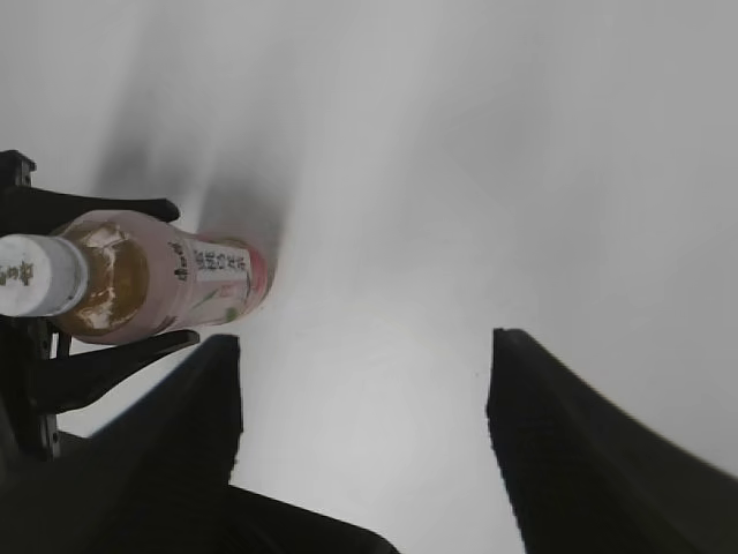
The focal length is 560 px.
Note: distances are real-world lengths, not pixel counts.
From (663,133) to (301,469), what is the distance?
13.46 inches

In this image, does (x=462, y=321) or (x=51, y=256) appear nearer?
(x=51, y=256)

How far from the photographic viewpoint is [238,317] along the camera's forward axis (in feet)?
1.242

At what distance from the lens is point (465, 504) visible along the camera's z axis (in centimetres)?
39.8

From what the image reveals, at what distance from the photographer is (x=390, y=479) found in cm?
40.3

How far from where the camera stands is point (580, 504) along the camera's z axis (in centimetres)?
7.6

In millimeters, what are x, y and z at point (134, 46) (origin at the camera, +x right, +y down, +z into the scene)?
(-176, -155, 423)

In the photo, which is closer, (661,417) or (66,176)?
(661,417)

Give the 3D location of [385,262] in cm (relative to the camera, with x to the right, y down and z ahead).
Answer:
(1.0, 0.5, 40.3)

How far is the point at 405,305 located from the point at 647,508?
1.115 feet

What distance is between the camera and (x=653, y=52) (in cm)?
38.3

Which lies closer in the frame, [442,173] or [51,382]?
[51,382]

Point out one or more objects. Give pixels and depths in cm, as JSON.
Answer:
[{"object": "bottle", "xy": [151, 284], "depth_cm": 24.4}]

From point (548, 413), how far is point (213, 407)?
0.057 meters

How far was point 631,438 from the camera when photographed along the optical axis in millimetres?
79

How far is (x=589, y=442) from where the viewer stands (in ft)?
0.255

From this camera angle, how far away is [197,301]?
0.287 meters

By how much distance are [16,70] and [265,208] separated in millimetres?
221
